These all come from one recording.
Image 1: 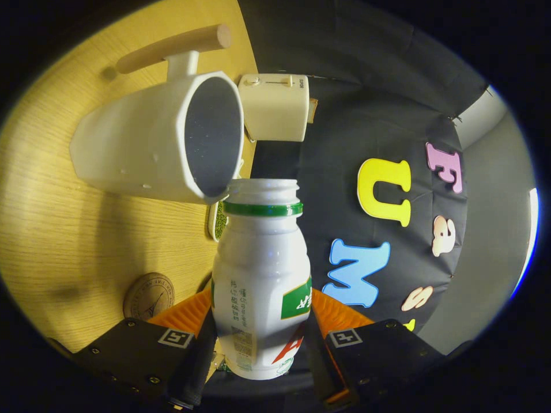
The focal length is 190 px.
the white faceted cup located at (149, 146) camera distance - 6 cm
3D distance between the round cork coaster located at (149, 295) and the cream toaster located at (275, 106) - 43 cm
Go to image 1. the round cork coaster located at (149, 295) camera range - 15 cm
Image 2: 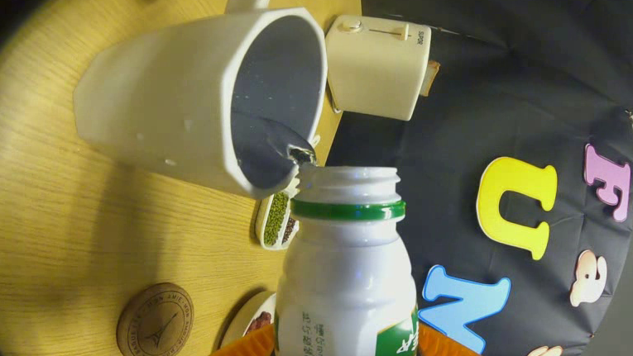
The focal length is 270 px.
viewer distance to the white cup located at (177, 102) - 7 cm
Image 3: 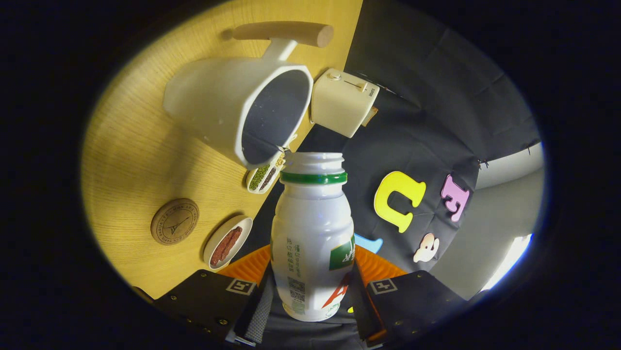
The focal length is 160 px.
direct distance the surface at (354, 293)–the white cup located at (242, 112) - 13 cm
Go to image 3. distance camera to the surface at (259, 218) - 68 cm
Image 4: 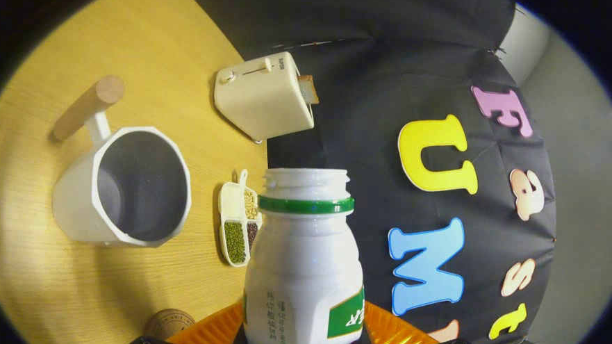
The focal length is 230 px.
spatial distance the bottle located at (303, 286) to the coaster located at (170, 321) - 22 cm
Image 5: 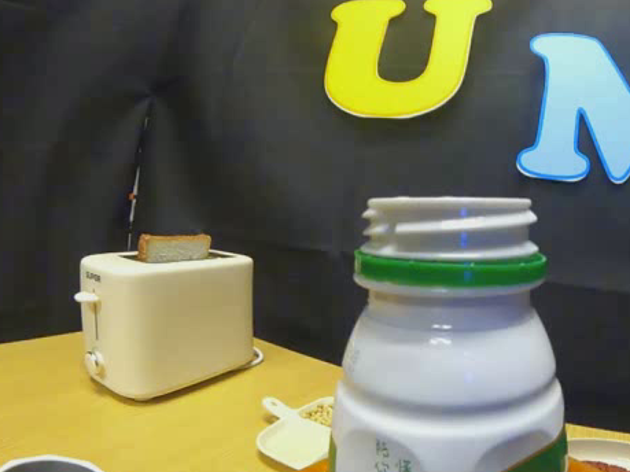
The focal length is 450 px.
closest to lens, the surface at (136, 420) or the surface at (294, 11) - the surface at (136, 420)
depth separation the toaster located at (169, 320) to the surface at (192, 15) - 60 cm
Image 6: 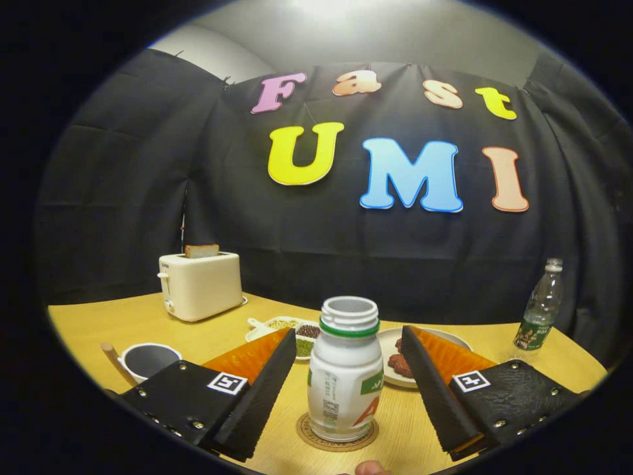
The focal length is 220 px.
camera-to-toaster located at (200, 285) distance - 46 cm
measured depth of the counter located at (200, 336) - 36 cm
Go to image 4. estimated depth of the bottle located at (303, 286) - 7 cm
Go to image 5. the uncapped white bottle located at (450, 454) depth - 7 cm
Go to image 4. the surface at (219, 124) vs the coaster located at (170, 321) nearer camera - the coaster located at (170, 321)
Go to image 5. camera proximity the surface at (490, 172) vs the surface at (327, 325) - the surface at (490, 172)
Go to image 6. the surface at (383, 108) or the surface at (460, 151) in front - the surface at (460, 151)
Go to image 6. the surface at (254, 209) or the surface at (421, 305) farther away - the surface at (254, 209)
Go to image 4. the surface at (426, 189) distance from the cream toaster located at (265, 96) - 61 cm
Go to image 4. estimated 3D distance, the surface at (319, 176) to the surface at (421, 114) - 89 cm
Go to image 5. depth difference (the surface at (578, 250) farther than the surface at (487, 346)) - 50 cm
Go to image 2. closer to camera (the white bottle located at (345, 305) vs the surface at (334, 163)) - the white bottle located at (345, 305)
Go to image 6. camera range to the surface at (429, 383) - 7 cm
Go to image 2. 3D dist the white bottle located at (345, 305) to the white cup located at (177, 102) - 8 cm
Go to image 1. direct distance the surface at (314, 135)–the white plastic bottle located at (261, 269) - 83 cm
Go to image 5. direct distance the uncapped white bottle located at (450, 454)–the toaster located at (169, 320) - 48 cm
